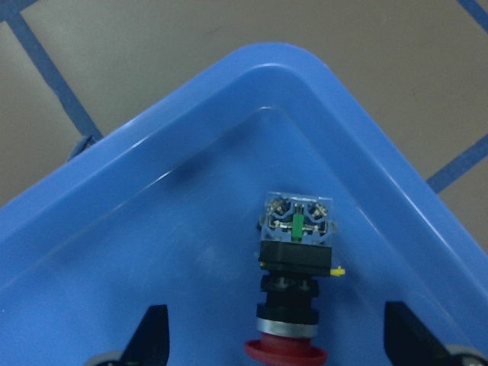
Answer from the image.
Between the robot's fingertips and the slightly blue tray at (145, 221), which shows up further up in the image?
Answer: the slightly blue tray at (145, 221)
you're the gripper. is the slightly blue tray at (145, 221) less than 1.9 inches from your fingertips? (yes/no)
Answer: no
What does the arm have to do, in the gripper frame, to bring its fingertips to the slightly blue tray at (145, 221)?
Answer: 2.6 inches to the left, 1.4 inches up and 1.3 inches forward
